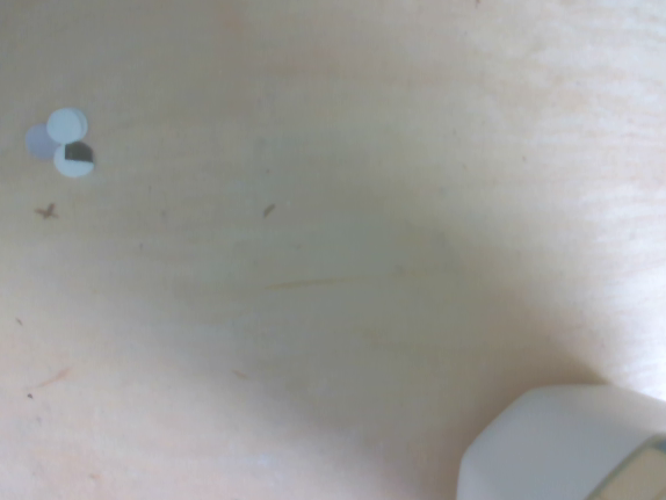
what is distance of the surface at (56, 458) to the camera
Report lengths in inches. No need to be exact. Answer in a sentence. Relative to the camera, the surface at (56, 458) sits at a depth of 7 inches.
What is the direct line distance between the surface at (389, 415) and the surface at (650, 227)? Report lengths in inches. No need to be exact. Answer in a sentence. The Euclidean distance from the surface at (389, 415) to the surface at (650, 227) measures 3 inches.
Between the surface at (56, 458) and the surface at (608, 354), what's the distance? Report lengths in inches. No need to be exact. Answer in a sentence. The actual distance between the surface at (56, 458) and the surface at (608, 354) is close to 6 inches.
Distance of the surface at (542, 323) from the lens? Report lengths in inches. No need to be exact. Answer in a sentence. From where the picture was taken, the surface at (542, 323) is about 7 inches away.
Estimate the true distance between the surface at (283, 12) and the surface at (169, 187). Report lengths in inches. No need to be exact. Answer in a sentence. distance from the surface at (283, 12) to the surface at (169, 187) is roughly 2 inches
